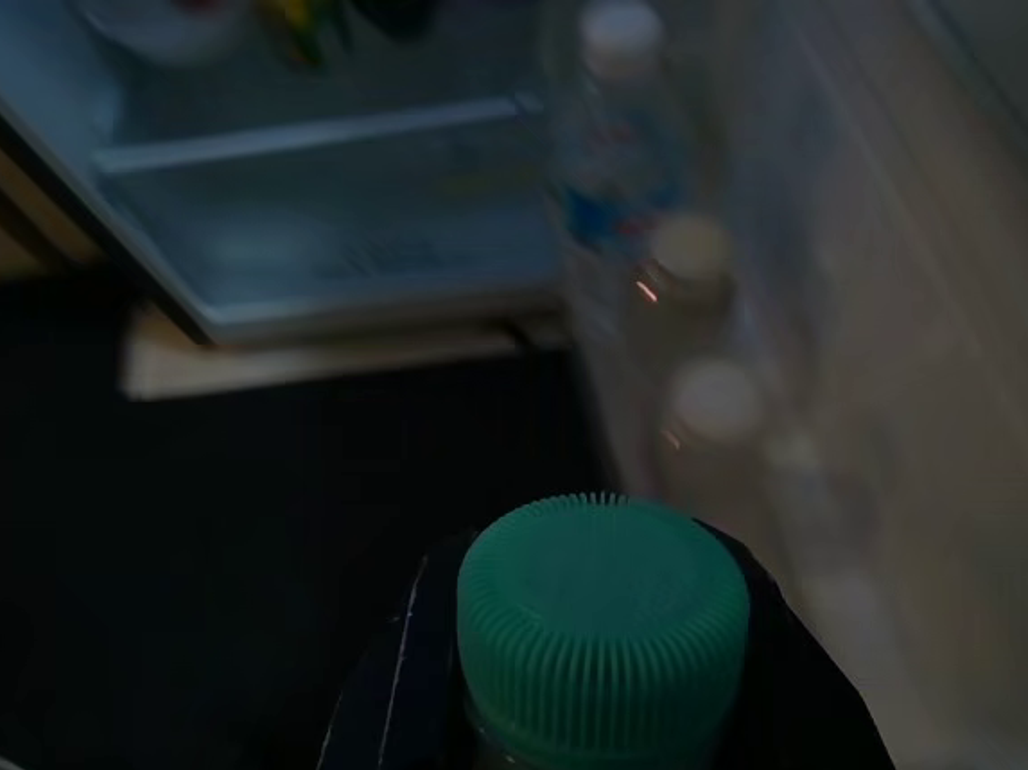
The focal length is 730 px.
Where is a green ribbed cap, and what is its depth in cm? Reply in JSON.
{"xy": [605, 609], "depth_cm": 6.6}
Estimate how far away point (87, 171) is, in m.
0.60
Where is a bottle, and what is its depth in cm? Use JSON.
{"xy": [625, 144], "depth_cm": 31.9}
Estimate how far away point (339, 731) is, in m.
0.06
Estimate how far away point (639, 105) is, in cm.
30.6
